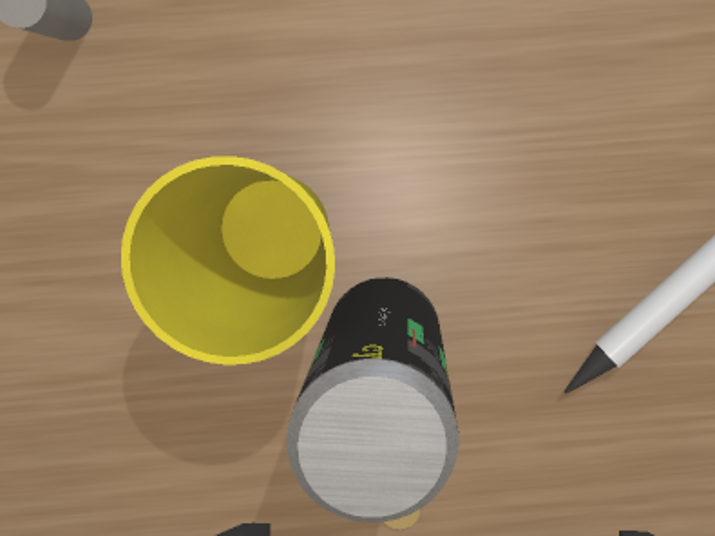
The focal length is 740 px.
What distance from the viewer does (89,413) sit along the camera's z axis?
0.375m

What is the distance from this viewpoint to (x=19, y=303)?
367mm

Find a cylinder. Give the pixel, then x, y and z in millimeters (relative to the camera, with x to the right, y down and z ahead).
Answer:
(40,6), at (-123, -103, 299)

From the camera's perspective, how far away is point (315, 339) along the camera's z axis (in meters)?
0.362

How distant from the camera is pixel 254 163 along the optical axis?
25.8 cm

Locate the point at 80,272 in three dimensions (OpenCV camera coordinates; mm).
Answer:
(-129, 2, 363)

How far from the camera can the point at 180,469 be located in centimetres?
37.8

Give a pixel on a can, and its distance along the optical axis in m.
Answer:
(375,406), 0.225 m

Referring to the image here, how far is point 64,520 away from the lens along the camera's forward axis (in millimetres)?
387

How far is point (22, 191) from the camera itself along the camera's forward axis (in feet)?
1.172

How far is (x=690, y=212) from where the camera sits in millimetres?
338

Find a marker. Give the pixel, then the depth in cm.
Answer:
(683, 287), 33.0 cm

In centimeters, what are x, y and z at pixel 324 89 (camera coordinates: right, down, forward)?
(-1.5, -8.2, 33.9)

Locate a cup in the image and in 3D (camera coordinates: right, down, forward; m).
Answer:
(228, 259), at (-0.059, -0.004, 0.349)
